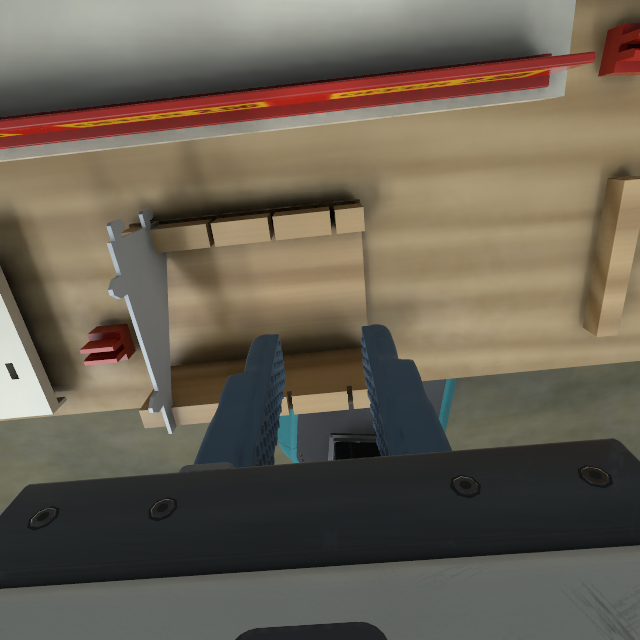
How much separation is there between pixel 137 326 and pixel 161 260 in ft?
0.243

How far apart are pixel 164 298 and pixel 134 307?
51 millimetres

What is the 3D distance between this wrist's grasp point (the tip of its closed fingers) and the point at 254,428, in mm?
61

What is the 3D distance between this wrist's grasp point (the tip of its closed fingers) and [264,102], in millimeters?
109

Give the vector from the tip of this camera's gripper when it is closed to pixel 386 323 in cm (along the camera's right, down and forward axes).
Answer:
(6.4, -0.9, 23.3)

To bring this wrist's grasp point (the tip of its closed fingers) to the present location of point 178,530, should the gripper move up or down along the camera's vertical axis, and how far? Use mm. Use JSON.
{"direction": "down", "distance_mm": 21}

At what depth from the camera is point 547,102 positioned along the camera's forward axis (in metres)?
0.323

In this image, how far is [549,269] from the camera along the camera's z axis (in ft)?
1.235

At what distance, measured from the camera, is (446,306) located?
1.279ft

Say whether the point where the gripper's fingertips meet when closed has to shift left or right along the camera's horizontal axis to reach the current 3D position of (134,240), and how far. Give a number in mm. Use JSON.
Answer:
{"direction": "left", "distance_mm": 140}

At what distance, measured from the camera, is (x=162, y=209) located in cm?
35.2

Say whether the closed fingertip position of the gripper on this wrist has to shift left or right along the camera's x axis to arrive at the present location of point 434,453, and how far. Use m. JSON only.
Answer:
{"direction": "right", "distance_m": 0.020}

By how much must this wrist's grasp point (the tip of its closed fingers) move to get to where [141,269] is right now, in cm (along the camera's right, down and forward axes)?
(-13.8, -5.1, 14.9)

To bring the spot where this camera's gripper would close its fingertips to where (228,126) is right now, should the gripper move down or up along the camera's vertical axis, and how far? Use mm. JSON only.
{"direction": "up", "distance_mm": 109}

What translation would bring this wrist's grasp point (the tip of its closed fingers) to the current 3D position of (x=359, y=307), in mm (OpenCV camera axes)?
(36, -24, 219)

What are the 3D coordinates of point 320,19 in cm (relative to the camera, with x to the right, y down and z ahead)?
(0.0, -13.8, 18.7)

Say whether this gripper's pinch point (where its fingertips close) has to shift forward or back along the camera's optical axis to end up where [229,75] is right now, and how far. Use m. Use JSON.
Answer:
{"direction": "forward", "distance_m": 0.032}

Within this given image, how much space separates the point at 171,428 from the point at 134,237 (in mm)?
155

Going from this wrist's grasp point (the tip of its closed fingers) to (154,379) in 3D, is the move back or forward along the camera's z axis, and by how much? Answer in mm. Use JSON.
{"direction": "forward", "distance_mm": 153}

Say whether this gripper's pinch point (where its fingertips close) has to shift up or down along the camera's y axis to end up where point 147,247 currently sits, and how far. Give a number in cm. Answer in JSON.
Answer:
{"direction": "up", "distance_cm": 7.0}
